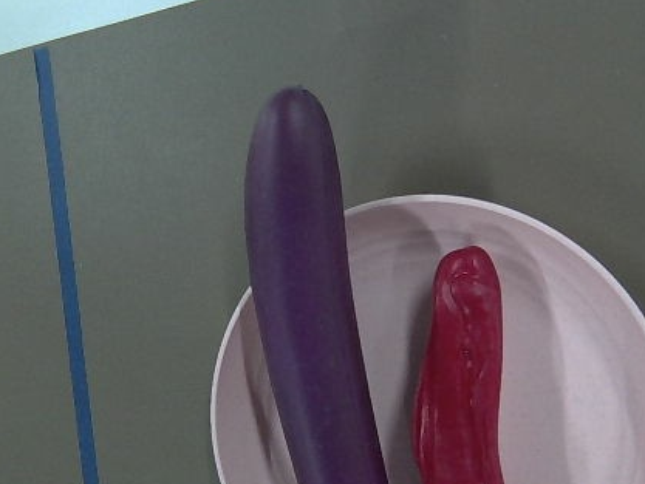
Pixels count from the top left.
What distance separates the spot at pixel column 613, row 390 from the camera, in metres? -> 0.292
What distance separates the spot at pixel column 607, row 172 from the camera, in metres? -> 0.301
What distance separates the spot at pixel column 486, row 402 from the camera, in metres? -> 0.285
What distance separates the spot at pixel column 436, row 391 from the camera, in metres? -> 0.290
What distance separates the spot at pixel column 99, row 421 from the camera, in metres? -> 0.391
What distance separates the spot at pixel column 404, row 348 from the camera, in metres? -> 0.325
